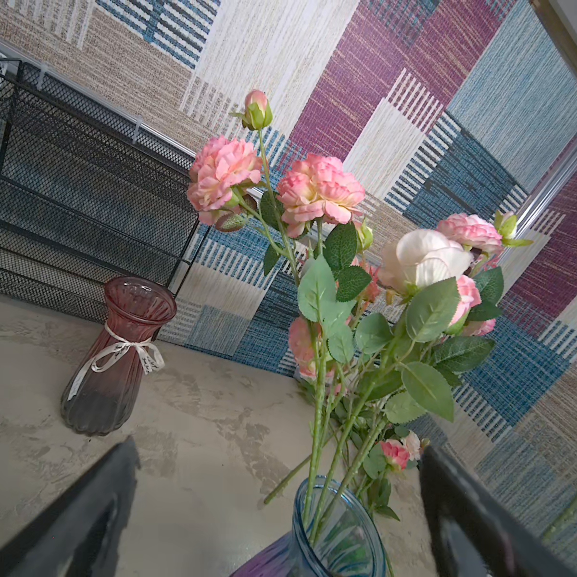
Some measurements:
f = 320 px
To hide the pink bloom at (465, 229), which half of the photo should you cover, the left or right?
Answer:
right
Relative to the pink bloom, is a leftward gripper move in the camera view a move away from or toward it?
Answer:
away from
